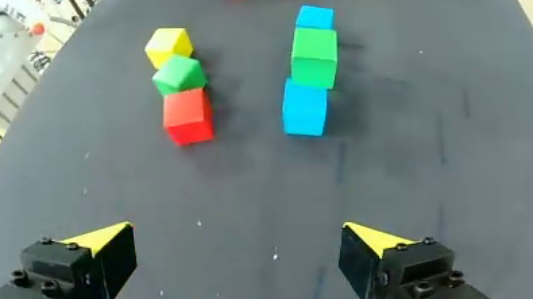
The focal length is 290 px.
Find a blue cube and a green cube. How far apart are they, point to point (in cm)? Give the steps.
Blue cube: at (306, 104), depth: about 19.1 cm
Green cube: at (315, 46), depth: about 17.8 cm
Offset in the image plane: about 3.8 cm
Depth offset = 19.1 - 17.8 = 1.3 cm
Distance = sqrt(offset in the image plane^2 + depth offset^2) = sqrt(3.8^2 + 1.3^2) = 4.0 cm
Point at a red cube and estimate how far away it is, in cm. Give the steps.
Location: (186, 109)
Edges: (182, 92), (192, 141)
Apparent size = sqrt((192 - 182)^2 + (141 - 92)^2) = 50 px
Real size: about 3.8 cm
Distance = focal length * real size / apparent size = 290 * 3.8 / 50 = 22.0 cm
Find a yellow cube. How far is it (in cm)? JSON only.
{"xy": [167, 42], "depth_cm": 24.8}
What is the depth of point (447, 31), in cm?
24.9
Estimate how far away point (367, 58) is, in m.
0.243
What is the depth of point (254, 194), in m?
0.195
